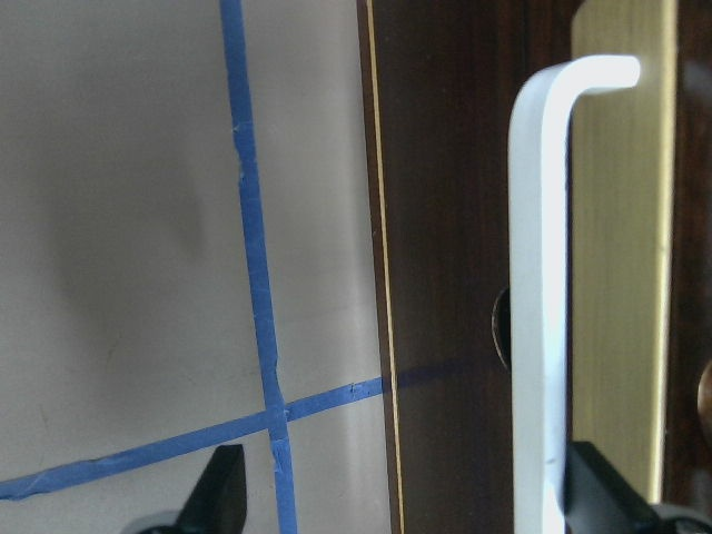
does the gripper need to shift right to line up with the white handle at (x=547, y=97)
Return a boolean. True
